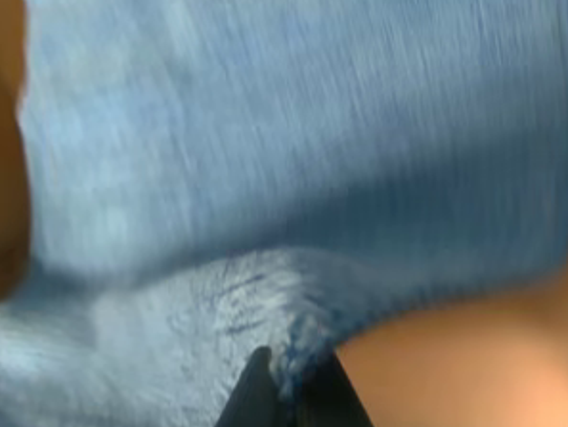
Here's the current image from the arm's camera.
The surface at (x=188, y=351) lies at a distance from the surface at (x=75, y=343) of about 0.091 metres.
The surface at (x=132, y=347) lies at roughly 0.266 metres from the camera.
Measured from the camera, the closer of the surface at (x=75, y=343) and the surface at (x=155, y=27) is the surface at (x=155, y=27).
Looking through the camera, the surface at (x=153, y=253) is about 0.253 metres away.
In the real scene, the surface at (x=153, y=253) and the surface at (x=132, y=347) are separated by 0.043 metres, point to point.
